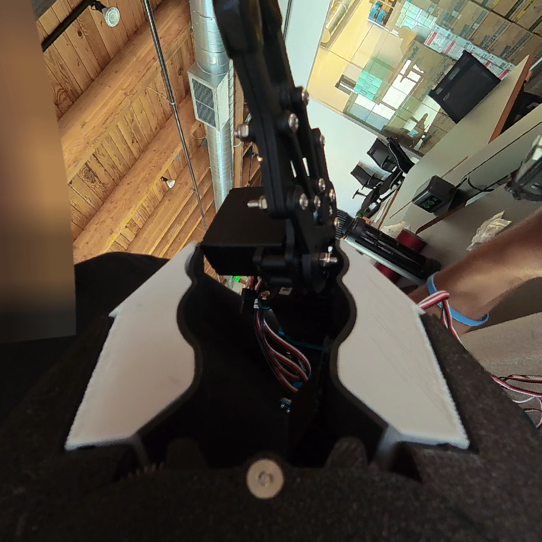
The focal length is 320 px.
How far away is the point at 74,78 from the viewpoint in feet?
8.139

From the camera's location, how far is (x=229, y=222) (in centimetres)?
13.7

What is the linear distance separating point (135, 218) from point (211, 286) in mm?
4603

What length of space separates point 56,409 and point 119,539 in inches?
1.28

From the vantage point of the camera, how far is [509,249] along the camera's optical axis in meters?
0.261

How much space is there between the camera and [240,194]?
0.487 feet

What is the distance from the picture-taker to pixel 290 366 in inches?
9.39

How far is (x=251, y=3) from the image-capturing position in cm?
7.5

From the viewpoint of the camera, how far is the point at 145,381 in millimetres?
72

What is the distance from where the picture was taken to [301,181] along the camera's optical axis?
0.365ft

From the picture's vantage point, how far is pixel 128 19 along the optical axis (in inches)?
104.07

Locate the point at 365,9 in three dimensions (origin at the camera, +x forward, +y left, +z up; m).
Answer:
(3.916, -1.147, 3.148)

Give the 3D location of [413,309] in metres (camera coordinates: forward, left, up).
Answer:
(0.093, -0.041, -0.011)

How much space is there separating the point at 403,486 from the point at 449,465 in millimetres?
13

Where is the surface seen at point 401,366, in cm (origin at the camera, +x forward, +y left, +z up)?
(7.5, -3.1, -2.3)

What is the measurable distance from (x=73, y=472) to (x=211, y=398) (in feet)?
0.798

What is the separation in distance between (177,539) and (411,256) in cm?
62.1
